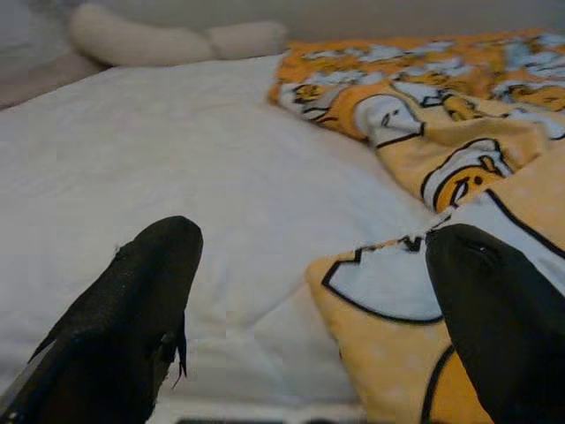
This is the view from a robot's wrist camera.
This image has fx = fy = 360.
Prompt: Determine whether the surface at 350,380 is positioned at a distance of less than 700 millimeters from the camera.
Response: yes

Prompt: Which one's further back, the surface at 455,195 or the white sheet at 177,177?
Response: white sheet at 177,177

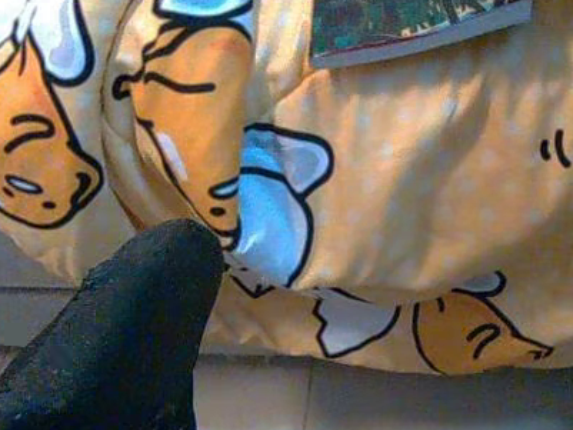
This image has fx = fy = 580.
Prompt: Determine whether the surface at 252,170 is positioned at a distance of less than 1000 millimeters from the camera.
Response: yes

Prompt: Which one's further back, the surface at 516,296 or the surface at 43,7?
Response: surface at 516,296

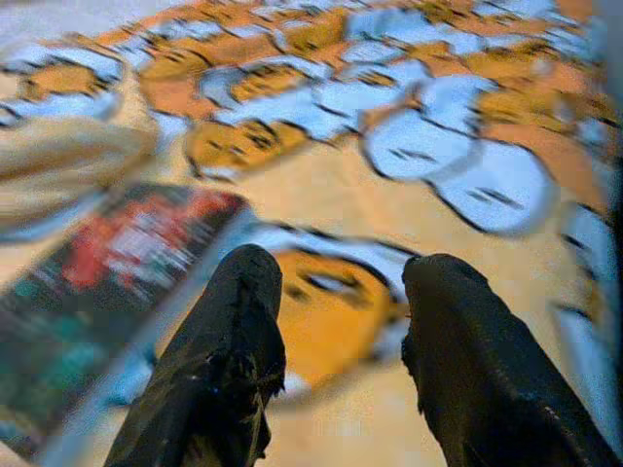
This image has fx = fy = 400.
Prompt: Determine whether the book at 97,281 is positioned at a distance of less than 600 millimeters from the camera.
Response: yes

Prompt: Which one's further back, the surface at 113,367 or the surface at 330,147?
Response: surface at 330,147

